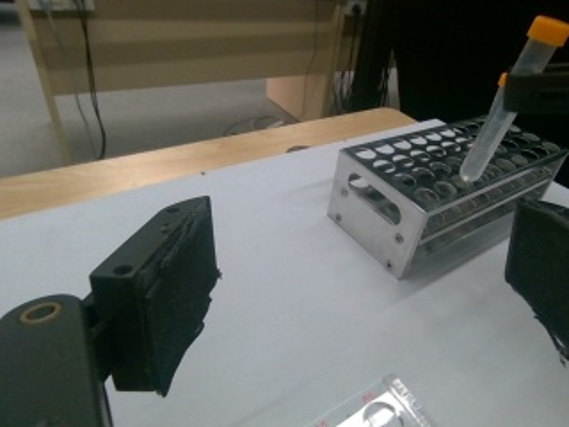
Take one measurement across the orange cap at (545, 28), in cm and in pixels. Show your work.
Actual span ≈ 2.0 cm
Opposite edges: (533, 25), (568, 36)
Span in pixels = √((568 - 533)² + (36 - 25)²) = 37 px
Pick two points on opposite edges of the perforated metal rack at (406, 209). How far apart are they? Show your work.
Actual span ≈ 11.8 cm
Opposite edges: (420, 130), (476, 236)
Span in pixels = √((476 - 420)² + (236 - 130)²) = 120 px
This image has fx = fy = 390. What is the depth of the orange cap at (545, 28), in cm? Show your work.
Distance = focal length × actual span / span in pixels = 390 × 2.0 / 37 = 21.1 cm
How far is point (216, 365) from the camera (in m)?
0.24
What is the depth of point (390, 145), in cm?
36.1
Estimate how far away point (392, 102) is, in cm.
170.0
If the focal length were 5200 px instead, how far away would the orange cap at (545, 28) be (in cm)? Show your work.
Distance = focal length × actual span / span in pixels = 5200 × 2.0 / 37 = 281.1 cm
